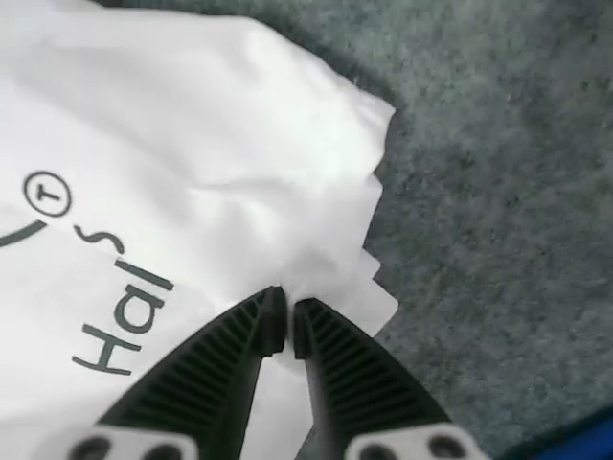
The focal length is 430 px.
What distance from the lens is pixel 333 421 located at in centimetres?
8.4

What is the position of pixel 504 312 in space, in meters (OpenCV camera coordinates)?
(0.065, 0.029, 0.150)

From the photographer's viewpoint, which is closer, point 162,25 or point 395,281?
point 162,25

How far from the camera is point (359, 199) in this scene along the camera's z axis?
0.12 m

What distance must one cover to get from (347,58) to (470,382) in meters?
0.12

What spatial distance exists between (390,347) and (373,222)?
0.153 ft

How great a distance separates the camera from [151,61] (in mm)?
109

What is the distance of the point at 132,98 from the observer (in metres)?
0.11

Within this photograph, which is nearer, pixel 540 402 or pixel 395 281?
pixel 395 281

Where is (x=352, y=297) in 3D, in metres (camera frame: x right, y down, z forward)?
(0.012, 0.021, 0.135)

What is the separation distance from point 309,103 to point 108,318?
0.288ft

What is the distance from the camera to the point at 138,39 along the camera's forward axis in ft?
0.35

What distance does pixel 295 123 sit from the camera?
116mm

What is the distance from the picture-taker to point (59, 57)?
0.11 m

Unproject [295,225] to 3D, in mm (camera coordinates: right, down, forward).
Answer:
(-6, -1, 124)

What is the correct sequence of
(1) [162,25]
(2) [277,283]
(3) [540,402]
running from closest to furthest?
(1) [162,25] → (2) [277,283] → (3) [540,402]

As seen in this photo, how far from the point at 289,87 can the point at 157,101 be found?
34 mm

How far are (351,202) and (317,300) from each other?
0.101ft

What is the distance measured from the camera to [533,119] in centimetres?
13.0

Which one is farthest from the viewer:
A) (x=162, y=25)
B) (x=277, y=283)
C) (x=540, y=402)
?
(x=540, y=402)

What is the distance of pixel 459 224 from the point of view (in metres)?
0.14

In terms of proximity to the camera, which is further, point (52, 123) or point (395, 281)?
point (395, 281)
